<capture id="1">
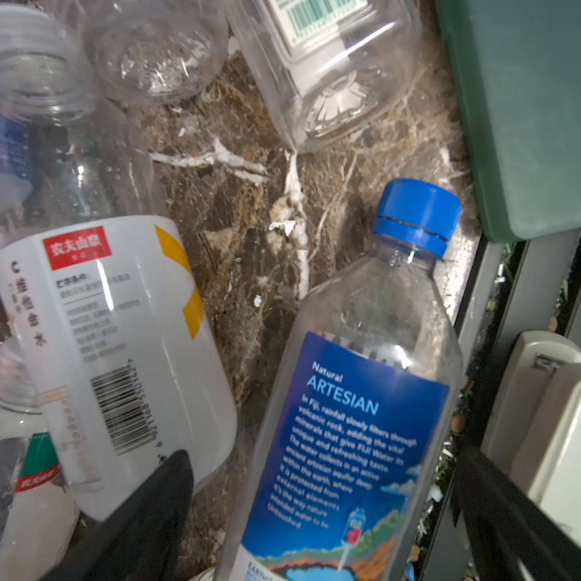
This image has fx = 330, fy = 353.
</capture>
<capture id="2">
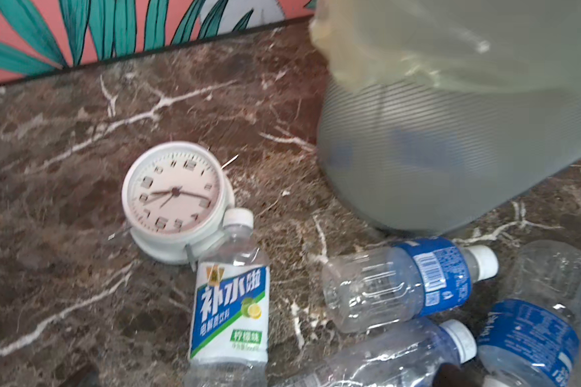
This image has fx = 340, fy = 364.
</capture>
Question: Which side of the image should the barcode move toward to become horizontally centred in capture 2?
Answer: Left

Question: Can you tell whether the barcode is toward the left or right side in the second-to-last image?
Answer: Left

